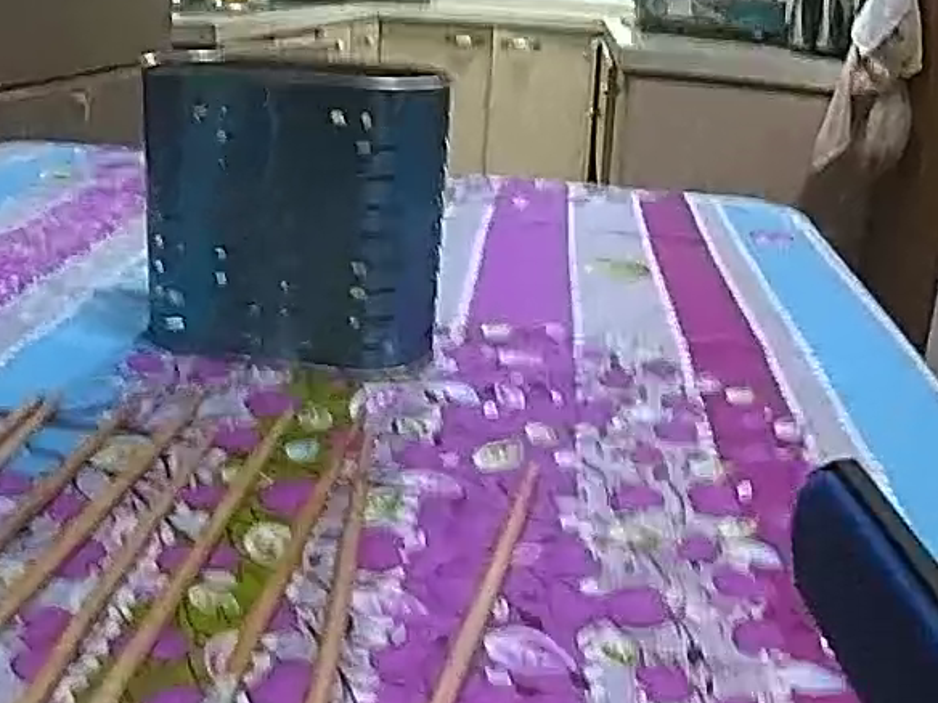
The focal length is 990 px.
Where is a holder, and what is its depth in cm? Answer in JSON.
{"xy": [296, 212], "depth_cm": 44.7}
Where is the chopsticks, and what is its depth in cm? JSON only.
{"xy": [171, 620], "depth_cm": 27.8}
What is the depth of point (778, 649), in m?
0.267
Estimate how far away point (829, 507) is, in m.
0.099
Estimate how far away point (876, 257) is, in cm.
170.8
